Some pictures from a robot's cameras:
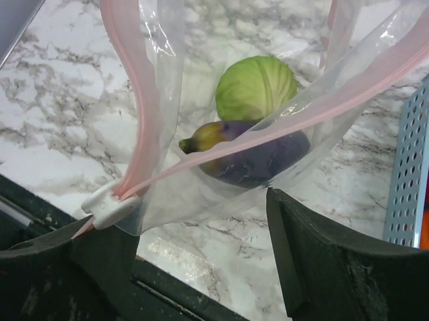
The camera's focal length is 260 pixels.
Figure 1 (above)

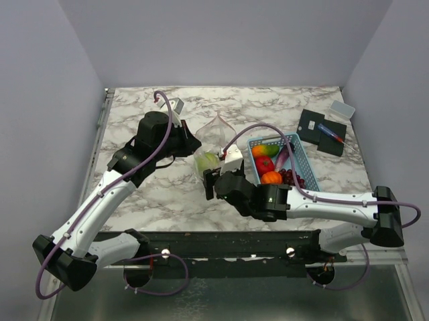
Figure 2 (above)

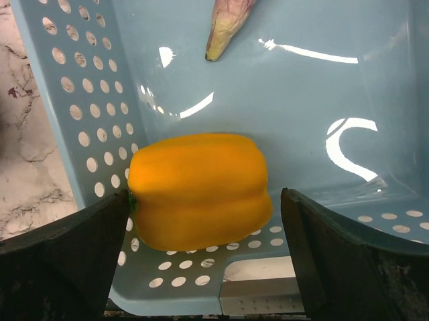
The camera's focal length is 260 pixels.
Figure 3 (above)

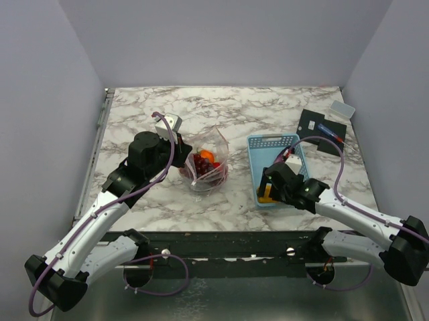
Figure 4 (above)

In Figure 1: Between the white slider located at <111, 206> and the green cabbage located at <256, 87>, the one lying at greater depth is the green cabbage.
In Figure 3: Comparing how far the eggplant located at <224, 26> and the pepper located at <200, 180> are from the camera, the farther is the eggplant.
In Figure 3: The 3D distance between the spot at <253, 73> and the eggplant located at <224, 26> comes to 1.5 inches.
